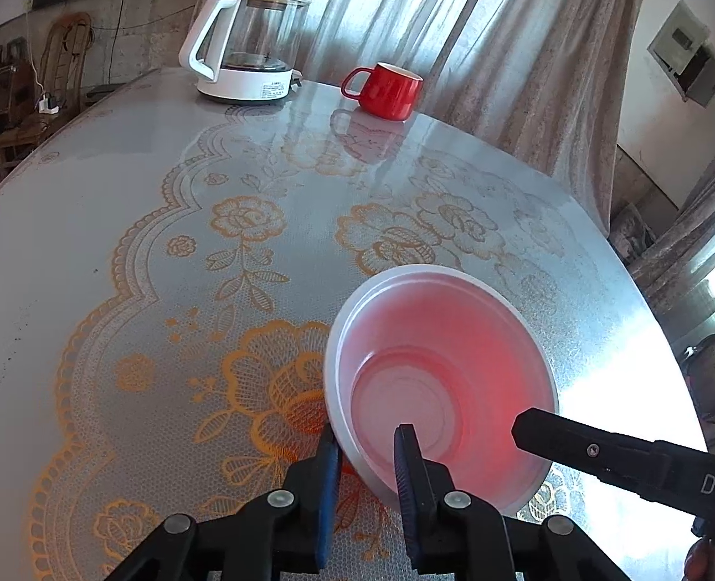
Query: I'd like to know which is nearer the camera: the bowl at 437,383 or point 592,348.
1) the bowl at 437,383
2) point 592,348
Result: 1)
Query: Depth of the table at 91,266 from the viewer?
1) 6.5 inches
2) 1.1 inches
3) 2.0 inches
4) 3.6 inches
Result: 1)
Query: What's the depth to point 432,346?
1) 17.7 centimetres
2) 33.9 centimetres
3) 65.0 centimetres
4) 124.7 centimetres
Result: 1)
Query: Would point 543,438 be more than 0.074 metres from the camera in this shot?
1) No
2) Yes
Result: 2)
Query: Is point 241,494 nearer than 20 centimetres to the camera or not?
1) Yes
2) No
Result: 1)
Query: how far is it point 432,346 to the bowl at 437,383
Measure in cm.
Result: 2.1 centimetres
